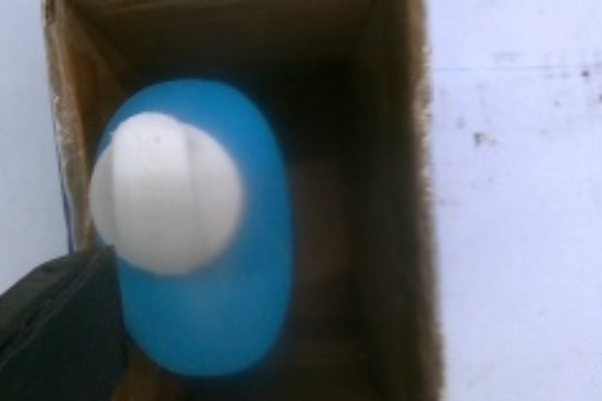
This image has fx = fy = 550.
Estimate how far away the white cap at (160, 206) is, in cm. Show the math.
Actual size ≈ 3.2 cm
Opposite edges: (132, 264), (199, 131)
Apparent size = sqrt((199 - 132)^2 + (264 - 131)^2) = 149 px
Distance = focal length * actual size / apparent size = 550 * 3.2 / 149 = 11.8 cm
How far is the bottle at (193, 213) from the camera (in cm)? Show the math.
Actual size ≈ 8.2 cm
Opposite edges: (162, 85), (233, 371)
Apparent size = sqrt((233 - 162)^2 + (371 - 85)^2) = 295 px
Distance = focal length * actual size / apparent size = 550 * 8.2 / 295 = 15.3 cm
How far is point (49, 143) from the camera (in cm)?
30.9
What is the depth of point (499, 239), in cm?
32.2
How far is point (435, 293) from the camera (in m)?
0.15
